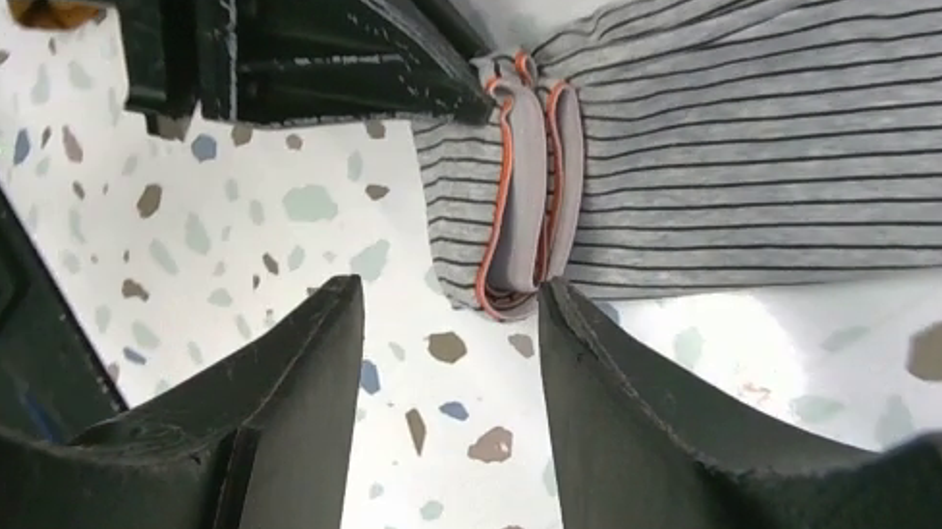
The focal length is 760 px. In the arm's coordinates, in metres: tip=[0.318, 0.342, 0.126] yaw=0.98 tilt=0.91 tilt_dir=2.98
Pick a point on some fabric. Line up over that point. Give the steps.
Fabric: pixel (831, 109)
Going straight down, the gripper lands at: (606, 233)
Gap right in the picture ≈ 0.065 m
Gap up in the picture ≈ 0.038 m
Picture right, in the arm's axes = (cos(yaw), sin(yaw)) = (cos(0.98), sin(0.98)) = (0.557, 0.830)
Picture up, in the arm's axes = (-sin(yaw), cos(yaw)) = (-0.830, 0.557)
Move = gap right * picture right + gap up * picture up = 0.065 * (0.557, 0.830) + 0.038 * (-0.830, 0.557) = (0.005, 0.075) m
Target = tip + move = (0.318, 0.342) + (0.005, 0.075) = (0.323, 0.417) m
Distance to move = sqrt(0.005^2 + 0.075^2) = 0.075 m
Lined up before the move (within 0.02 m)? 0.075 >= 0.02, so no
